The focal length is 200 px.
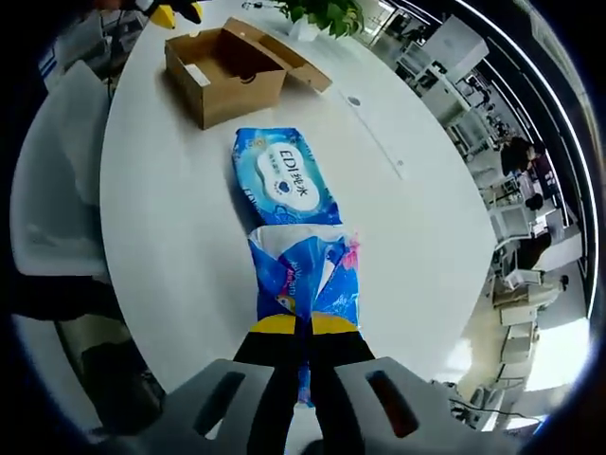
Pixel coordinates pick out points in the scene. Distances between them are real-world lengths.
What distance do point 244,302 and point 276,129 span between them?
0.246 meters

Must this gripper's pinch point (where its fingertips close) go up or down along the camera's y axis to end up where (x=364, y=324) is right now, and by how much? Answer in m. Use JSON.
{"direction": "down", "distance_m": 0.099}

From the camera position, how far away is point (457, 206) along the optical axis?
489 mm

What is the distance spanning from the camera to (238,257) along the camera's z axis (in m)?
0.242

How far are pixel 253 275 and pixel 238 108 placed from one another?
0.887ft

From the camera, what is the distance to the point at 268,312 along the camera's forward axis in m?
0.114

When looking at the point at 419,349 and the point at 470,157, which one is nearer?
the point at 419,349

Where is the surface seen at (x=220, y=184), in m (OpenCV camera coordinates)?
(-0.119, -0.056, 0.263)

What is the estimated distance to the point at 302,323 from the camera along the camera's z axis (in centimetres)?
9.9

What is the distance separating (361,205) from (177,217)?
11.40 inches

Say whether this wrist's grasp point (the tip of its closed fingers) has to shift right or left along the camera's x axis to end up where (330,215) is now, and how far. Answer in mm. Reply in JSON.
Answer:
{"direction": "right", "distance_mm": 24}

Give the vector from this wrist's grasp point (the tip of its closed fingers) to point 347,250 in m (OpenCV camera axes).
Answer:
(0.019, -0.037, 0.008)

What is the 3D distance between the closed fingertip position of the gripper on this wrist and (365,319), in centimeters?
19.0

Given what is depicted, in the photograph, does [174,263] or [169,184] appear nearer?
[174,263]

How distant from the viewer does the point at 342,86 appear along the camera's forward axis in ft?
1.533

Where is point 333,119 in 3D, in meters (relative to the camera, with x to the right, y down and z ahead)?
(0.066, -0.228, 0.393)

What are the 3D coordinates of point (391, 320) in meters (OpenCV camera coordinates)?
(0.149, 0.164, 0.287)

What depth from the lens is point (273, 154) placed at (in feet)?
0.849

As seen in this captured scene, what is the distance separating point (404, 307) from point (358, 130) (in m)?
0.383

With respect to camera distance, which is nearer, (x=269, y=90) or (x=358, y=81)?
(x=269, y=90)

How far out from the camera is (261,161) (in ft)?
0.813

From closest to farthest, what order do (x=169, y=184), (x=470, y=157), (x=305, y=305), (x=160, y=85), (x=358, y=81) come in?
(x=305, y=305) < (x=169, y=184) < (x=160, y=85) < (x=358, y=81) < (x=470, y=157)

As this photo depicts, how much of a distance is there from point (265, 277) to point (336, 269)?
45 millimetres

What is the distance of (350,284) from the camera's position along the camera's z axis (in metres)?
0.130

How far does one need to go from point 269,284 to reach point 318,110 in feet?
1.300

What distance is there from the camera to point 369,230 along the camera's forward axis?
0.326 m

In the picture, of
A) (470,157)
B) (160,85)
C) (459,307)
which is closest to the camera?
(160,85)
